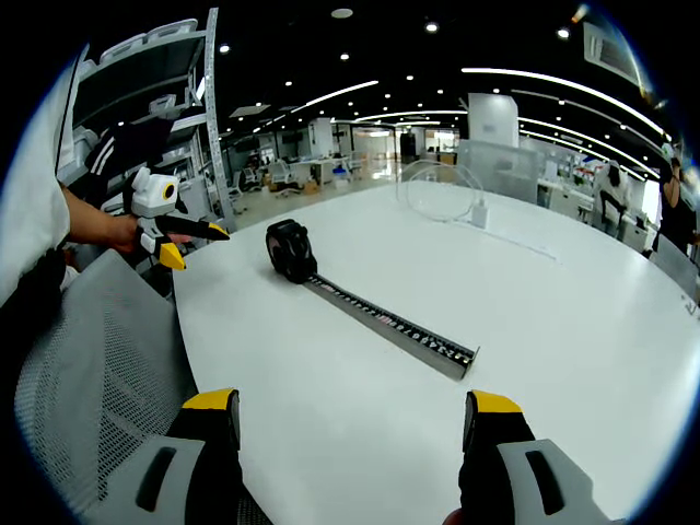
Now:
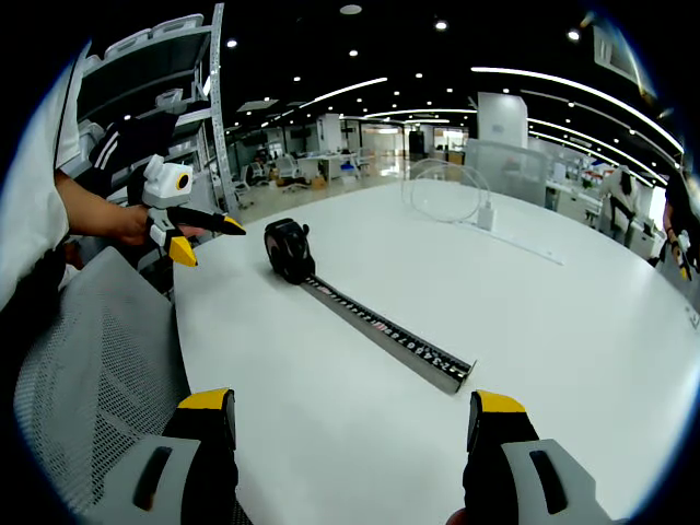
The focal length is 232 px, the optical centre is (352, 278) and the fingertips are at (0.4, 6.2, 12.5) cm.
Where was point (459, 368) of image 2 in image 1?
[464, 355]
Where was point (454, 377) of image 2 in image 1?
[460, 363]
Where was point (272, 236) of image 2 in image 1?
[274, 237]
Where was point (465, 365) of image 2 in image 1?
[469, 352]
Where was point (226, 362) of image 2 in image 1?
[229, 361]
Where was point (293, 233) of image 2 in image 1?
[296, 233]
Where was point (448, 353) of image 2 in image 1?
[452, 341]
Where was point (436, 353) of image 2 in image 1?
[441, 342]
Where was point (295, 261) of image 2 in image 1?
[298, 261]
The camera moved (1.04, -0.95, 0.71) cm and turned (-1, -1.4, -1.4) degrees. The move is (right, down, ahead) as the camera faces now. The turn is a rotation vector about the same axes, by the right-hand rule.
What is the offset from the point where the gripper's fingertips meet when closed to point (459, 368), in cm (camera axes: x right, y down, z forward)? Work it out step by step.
Match in image 1: (464, 355)
Lens distortion: too large to triangulate
Depth ≈ 17.4 cm
Right of the camera ≈ 9.2 cm
Down from the camera ≈ 7.8 cm
Offset = (right, down, depth) − fingertips = (9.2, 7.8, 17.4) − (0.4, 6.2, 12.5) = (8.8, 1.6, 4.9) cm
Would closing now pinch that exact spot? no
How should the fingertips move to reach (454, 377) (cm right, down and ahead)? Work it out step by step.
Match in image 1: (460, 363)
Lens distortion: too large to triangulate
Depth ≈ 16.9 cm
Right of the camera ≈ 8.5 cm
Down from the camera ≈ 8.4 cm
Offset = (right, down, depth) − fingertips = (8.5, 8.4, 16.9) − (0.4, 6.2, 12.5) = (8.1, 2.2, 4.4) cm
Would closing now pinch that exact spot? no
